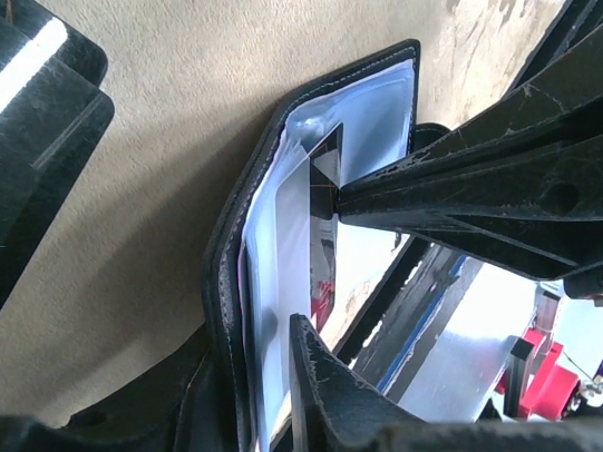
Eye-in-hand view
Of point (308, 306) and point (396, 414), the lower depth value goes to point (396, 414).
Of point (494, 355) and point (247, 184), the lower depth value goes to point (247, 184).
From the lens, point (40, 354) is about 4.6 inches away.
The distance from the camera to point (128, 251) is 4.9 inches.
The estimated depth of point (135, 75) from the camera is 4.3 inches.
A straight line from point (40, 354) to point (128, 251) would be 1.3 inches long.
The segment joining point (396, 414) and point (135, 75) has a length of 3.5 inches.
